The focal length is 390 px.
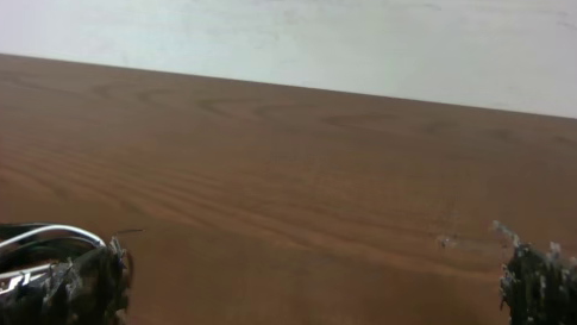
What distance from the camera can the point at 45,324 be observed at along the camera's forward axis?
76mm

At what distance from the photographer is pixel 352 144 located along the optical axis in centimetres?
47.9

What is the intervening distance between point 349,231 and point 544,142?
12.08 inches

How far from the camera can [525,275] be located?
3.25 inches

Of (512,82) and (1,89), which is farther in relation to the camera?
(1,89)

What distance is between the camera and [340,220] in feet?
1.195

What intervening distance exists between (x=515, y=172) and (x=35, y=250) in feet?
1.546

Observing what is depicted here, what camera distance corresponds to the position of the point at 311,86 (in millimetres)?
636

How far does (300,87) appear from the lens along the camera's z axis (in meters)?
0.636

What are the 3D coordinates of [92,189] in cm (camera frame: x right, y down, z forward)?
(-20.7, 2.8, 41.7)

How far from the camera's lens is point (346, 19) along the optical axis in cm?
56.1

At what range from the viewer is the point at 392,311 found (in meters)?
0.282

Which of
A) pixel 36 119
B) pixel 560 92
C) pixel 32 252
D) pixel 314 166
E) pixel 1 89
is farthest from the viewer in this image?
pixel 1 89

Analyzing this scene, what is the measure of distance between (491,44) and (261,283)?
45.0cm

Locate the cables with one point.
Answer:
[17,247]

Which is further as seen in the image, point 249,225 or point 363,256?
point 249,225

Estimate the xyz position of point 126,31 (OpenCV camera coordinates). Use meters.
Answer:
(-0.291, -0.237, 0.698)

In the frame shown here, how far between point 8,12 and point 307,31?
2.001ft
